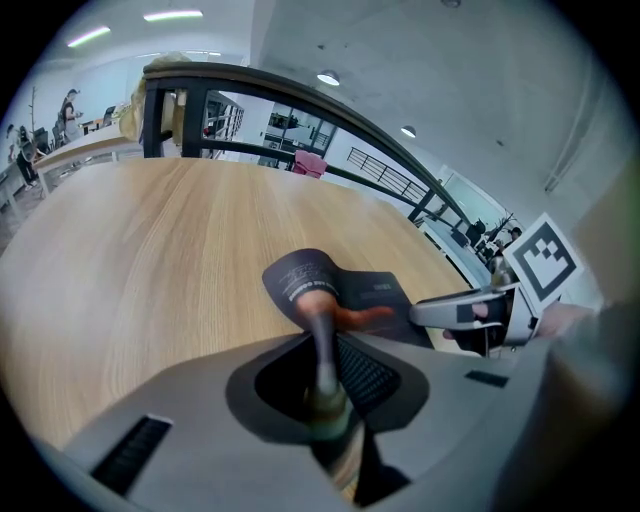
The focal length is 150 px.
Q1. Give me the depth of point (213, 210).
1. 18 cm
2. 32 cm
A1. 1

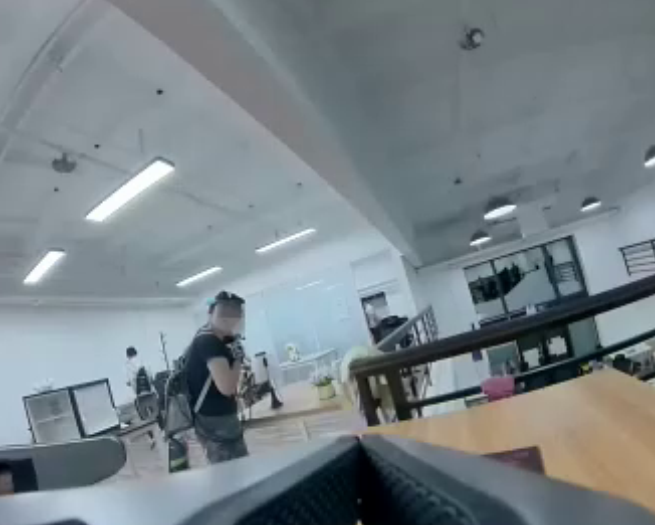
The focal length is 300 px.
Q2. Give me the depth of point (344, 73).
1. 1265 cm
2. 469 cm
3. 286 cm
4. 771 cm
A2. 3

